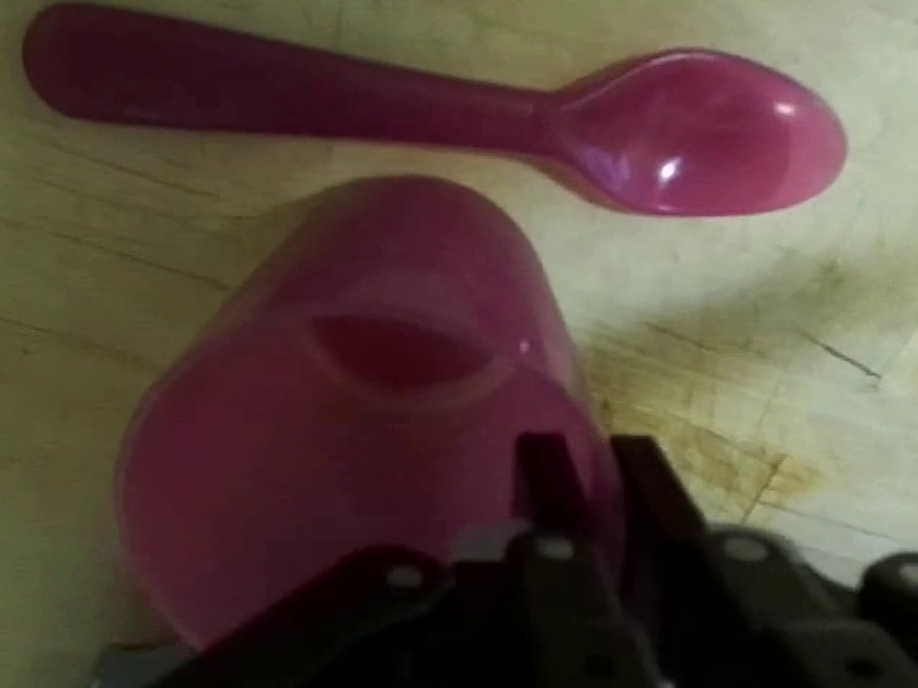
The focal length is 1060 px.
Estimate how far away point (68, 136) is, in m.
0.213
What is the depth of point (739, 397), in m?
0.248
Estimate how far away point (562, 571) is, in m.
0.122
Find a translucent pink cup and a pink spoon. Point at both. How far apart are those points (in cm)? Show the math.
Translucent pink cup: pixel (354, 447), depth ≈ 22.6 cm
Pink spoon: pixel (324, 88), depth ≈ 20.6 cm
Gap across the image ≈ 7.1 cm
Depth gap = 22.6 - 20.6 = 2.0 cm
Distance = sqrt(gap across the image^2 + depth gap^2) = sqrt(7.1^2 + 2.0^2) = 7.4 cm
